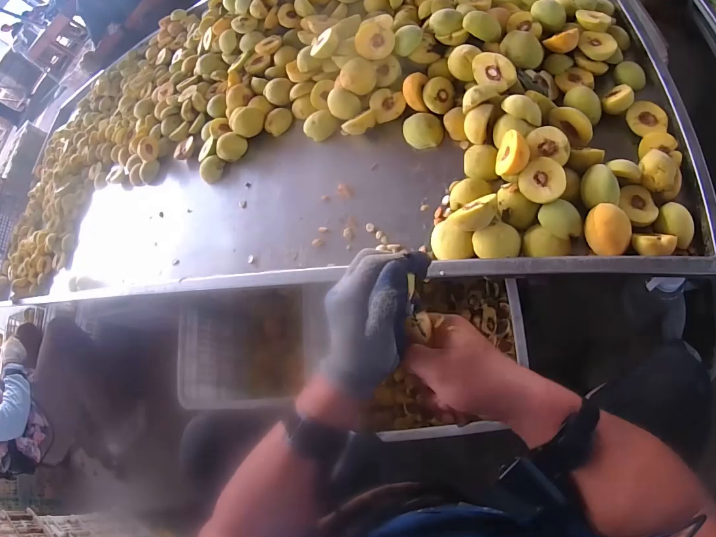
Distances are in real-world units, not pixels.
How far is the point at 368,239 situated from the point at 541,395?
340 mm

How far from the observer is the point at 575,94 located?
478 millimetres

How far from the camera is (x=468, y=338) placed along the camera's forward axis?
33.5 centimetres

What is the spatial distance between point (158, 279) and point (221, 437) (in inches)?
15.30

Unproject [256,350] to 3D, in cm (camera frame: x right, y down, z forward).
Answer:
(-25.7, 20.4, 97.7)

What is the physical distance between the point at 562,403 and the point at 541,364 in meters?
0.43

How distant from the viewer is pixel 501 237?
0.48 metres

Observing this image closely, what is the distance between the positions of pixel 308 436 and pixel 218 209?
507mm

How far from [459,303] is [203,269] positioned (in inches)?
19.11

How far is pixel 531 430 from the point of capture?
29.6 centimetres

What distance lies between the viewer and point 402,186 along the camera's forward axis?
58.2cm

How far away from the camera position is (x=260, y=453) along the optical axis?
0.35 m

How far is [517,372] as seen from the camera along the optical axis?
31.1cm

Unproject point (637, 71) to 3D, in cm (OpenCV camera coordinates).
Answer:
(44.1, -33.2, 47.1)

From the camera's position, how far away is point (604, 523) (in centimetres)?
24.8

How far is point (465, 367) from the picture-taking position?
0.32 m

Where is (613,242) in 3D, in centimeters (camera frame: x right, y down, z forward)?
(29.3, -3.8, 39.5)
